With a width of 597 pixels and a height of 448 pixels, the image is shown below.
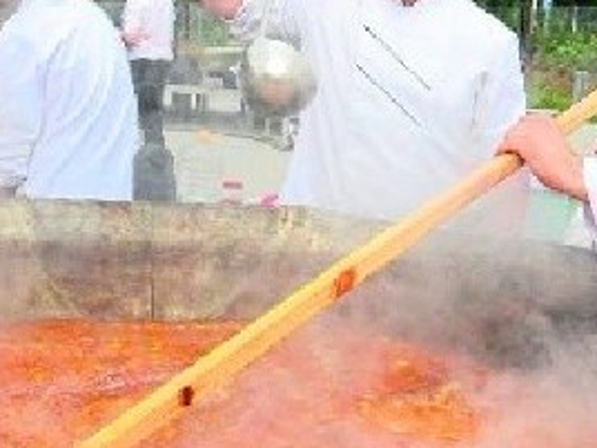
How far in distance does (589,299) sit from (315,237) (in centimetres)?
77

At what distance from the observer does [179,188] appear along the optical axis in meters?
9.85

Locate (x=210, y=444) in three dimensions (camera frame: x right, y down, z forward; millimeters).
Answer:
(-185, 468, 2363)

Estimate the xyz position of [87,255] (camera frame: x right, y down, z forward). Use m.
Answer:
(-0.59, 0.09, 3.14)

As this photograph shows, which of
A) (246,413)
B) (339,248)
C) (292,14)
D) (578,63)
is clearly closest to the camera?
(246,413)

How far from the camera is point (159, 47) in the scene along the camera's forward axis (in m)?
11.4

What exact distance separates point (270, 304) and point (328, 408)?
635mm

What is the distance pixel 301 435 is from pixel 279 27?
185cm

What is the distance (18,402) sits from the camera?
2525mm

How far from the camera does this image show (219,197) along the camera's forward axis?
939 cm

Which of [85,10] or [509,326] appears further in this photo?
[85,10]

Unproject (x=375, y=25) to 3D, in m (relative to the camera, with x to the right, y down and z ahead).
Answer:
(0.23, -0.61, 3.59)

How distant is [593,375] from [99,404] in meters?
1.16

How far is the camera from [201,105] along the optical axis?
50.8ft

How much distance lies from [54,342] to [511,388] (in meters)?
1.19

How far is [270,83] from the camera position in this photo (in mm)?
3901

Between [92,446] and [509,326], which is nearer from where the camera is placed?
[92,446]

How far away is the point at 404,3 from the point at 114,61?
126 cm

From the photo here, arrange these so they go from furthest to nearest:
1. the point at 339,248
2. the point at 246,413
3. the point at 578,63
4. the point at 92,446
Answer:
1. the point at 578,63
2. the point at 339,248
3. the point at 246,413
4. the point at 92,446

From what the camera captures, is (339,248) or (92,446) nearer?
(92,446)

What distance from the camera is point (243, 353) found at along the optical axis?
6.91ft

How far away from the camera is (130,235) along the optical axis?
315 centimetres

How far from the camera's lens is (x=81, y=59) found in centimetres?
420
